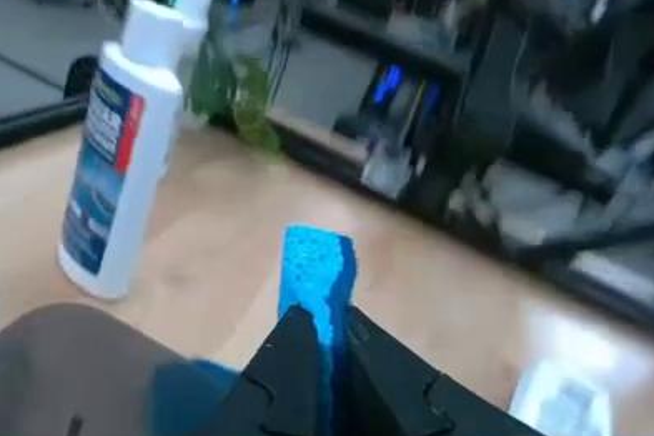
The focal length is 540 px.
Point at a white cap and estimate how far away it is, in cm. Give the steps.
Pixel: (153, 25)
Edge pixels: (123, 27), (182, 40)
Apparent span = sqrt((182 - 123)^2 + (40 - 27)^2) = 60 px
Physical span: about 3.1 cm
Distance from the camera = focal length * physical span / apparent span = 540 * 3.1 / 60 = 27.9 cm
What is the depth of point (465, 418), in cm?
6.2
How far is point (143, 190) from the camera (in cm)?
31.6
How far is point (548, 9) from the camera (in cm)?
33.0
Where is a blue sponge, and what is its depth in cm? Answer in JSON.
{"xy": [320, 252], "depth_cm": 11.0}
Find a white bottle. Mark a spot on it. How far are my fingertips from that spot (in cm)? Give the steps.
Where the fingertips would meet: at (317, 325), depth: about 11.0 cm
White bottle: at (135, 94), depth: about 28.7 cm
Ahead = object depth - fingertip depth = 28.7 - 11.0 = 17.7 cm
Right of the fingertips: about -8.0 cm
Down from the fingertips: about -9.2 cm
Straight-line distance = sqrt(ahead^2 + right^2 + down^2) = sqrt(17.7^2 + (-8.0)^2 + (-9.2)^2) = 21.5 cm
